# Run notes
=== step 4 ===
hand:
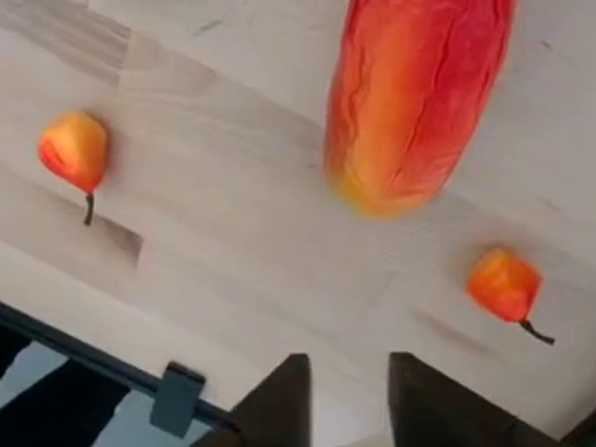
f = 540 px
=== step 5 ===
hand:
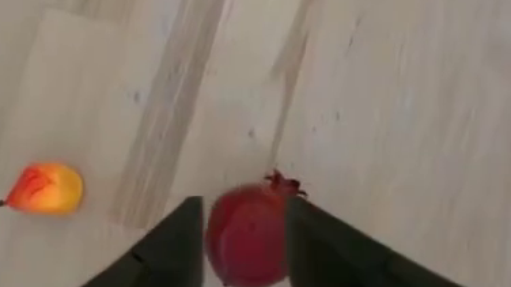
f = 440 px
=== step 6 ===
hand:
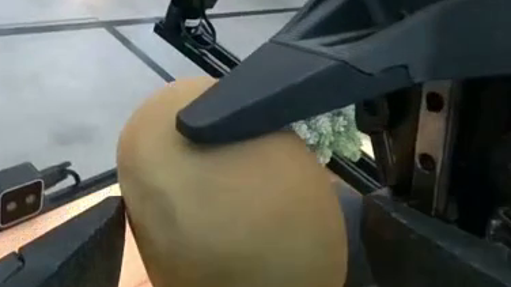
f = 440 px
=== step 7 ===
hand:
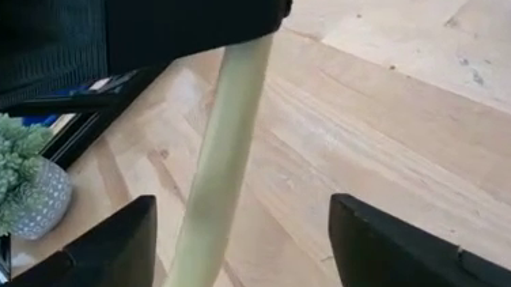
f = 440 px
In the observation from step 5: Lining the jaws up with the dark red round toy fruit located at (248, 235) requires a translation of 1 cm to the right and 5 cm down.
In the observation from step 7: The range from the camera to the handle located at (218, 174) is 11 cm.
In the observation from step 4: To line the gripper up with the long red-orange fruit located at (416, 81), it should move 3 cm to the right and 6 cm up.
